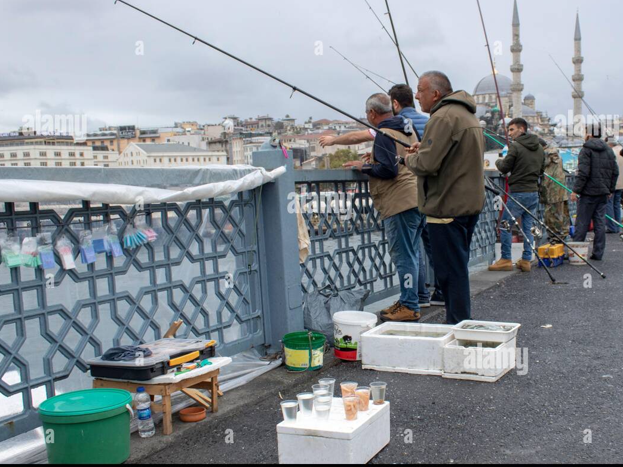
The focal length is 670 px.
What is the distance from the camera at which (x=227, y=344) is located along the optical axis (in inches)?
193

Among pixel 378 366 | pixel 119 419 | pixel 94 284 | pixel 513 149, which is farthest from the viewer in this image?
pixel 513 149

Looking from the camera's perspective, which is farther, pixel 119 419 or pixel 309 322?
pixel 309 322

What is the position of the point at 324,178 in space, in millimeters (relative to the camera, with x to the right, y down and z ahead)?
(112, -487, 5931)

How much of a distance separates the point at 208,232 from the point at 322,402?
1.90m

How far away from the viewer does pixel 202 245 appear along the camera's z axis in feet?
15.5

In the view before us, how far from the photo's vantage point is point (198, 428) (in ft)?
12.9

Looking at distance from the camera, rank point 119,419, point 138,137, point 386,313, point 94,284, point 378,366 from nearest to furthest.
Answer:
point 119,419 → point 94,284 → point 378,366 → point 386,313 → point 138,137

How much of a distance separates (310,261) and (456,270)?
1373 millimetres

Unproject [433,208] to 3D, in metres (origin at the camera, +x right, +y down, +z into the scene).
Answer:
(0.94, -0.19, 5.13)

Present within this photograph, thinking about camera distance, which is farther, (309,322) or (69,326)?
(309,322)

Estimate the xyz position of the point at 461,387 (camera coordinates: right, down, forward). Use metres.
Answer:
(1.01, 1.03, 4.46)

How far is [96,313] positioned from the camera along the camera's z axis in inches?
155

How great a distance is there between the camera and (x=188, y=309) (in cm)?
468

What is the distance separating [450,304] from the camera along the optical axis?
208 inches

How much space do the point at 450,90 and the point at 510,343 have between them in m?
1.99

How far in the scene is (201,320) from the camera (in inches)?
189

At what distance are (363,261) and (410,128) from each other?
1452mm

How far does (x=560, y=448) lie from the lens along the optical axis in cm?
342

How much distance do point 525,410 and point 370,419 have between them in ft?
4.00

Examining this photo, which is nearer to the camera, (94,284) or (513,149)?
(94,284)

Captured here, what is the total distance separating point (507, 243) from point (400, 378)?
5451mm

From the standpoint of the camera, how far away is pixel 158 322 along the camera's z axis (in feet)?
14.5
